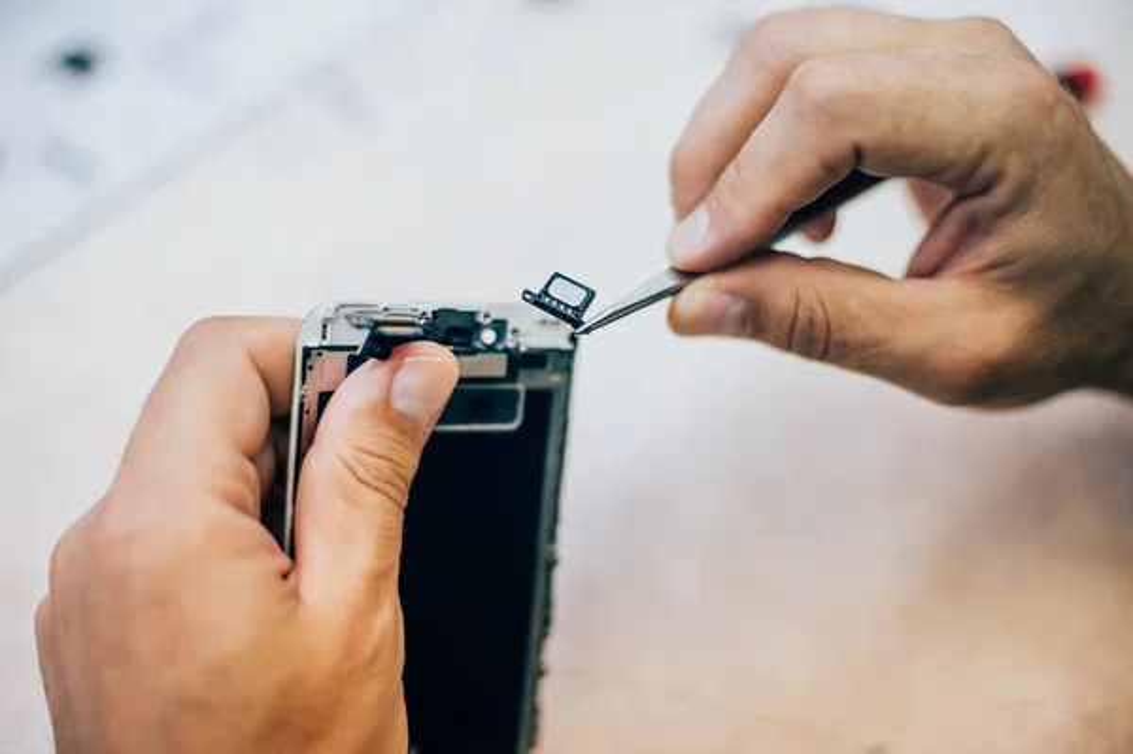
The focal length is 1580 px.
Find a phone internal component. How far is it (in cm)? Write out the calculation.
Location: (561, 299)
Opposite edges: (524, 291), (590, 303)
Apparent span = √((590 − 524)² + (303 − 291)²) = 67 px
True span ≈ 1.5 cm
Distance from the camera = focal length × true span ÷ apparent span = 1580 × 1.5 ÷ 67 = 35.4 cm
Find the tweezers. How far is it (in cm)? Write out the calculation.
Location: (680, 280)
Opposite edges: (574, 333), (880, 178)
Apparent span = √((880 − 574)² + (333 − 178)²) = 343 px
True span ≈ 8.3 cm
Distance from the camera = focal length × true span ÷ apparent span = 1580 × 8.3 ÷ 343 = 38.2 cm
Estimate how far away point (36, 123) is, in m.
0.480
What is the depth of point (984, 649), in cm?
42.7
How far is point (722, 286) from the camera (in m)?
0.375
